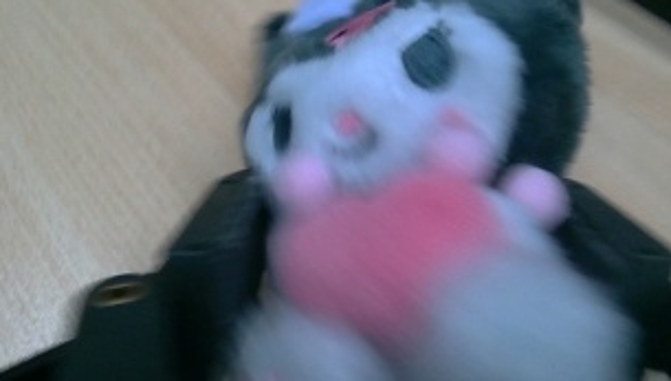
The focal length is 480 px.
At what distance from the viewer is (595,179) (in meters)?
0.13

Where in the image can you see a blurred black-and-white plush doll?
(419, 210)

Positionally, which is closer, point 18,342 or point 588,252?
point 588,252

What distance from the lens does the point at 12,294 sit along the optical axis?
113mm

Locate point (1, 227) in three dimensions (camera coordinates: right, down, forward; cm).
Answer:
(-8.3, 0.9, 12.2)

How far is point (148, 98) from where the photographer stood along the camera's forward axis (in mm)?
143

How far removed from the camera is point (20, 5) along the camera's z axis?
0.534 feet

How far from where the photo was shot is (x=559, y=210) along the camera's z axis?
3.07 inches

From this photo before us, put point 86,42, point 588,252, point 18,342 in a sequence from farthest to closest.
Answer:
point 86,42
point 18,342
point 588,252

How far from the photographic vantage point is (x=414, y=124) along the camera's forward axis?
0.07 metres

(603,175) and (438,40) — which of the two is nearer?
(438,40)

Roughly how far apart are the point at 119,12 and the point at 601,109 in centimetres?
15.9

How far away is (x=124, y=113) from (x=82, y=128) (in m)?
0.01

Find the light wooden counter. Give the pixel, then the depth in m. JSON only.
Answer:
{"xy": [56, 64], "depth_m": 0.149}

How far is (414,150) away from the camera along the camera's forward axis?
7.4 cm

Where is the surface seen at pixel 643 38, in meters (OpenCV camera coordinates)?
(0.107, -0.053, 0.160)

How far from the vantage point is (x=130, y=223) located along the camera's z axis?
12.3 centimetres

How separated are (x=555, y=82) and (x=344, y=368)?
0.06 meters
